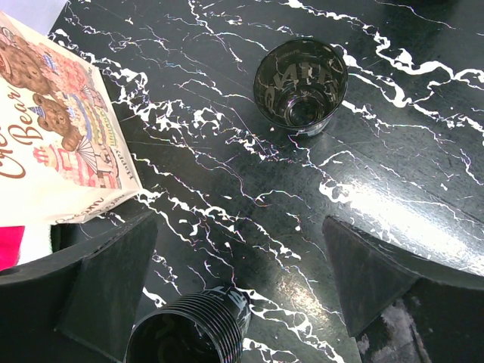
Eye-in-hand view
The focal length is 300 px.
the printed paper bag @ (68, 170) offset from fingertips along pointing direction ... 11.8 cm
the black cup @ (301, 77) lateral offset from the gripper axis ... Right by 6.7 cm
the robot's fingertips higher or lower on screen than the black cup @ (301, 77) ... Lower
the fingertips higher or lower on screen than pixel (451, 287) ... Higher
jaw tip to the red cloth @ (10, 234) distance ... 40.6 cm
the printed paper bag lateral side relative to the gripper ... Left
